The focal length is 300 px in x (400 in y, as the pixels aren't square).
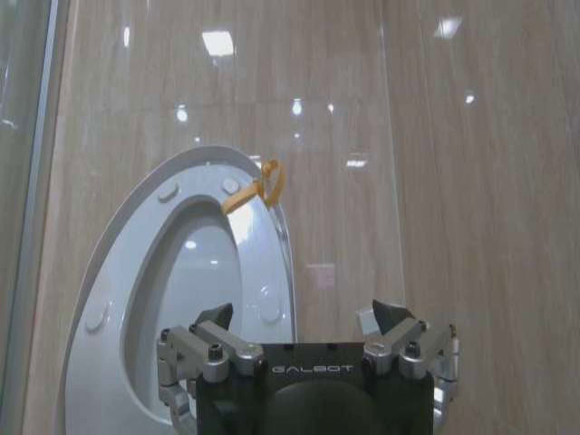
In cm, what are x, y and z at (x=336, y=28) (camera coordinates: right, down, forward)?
(14.3, -48.1, 97.1)

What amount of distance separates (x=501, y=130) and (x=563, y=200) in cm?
12.5

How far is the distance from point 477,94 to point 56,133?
115.8 cm

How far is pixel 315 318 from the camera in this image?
0.794 metres

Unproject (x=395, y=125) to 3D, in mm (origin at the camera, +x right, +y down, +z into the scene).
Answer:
(303, -216, 872)

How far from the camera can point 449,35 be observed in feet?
1.833

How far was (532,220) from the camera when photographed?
14.62 inches

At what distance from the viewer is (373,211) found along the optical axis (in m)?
0.837

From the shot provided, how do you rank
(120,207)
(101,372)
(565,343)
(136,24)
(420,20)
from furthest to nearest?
(136,24) → (420,20) → (120,207) → (101,372) → (565,343)

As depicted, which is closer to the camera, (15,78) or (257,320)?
(257,320)

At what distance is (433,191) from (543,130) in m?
0.292

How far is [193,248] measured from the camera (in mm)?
591

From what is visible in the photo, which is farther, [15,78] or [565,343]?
[15,78]

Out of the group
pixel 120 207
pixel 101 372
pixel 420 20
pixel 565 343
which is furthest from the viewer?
pixel 420 20

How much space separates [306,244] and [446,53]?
473 millimetres

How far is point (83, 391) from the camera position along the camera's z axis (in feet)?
1.487

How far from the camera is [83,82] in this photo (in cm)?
96.1

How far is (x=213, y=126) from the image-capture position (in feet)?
3.031

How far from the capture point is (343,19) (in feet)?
3.199

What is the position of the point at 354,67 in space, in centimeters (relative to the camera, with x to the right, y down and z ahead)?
(19.7, -37.3, 94.3)

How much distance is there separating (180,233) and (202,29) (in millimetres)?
641

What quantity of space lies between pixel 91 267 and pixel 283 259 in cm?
34.9

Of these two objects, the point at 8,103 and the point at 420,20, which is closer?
the point at 420,20
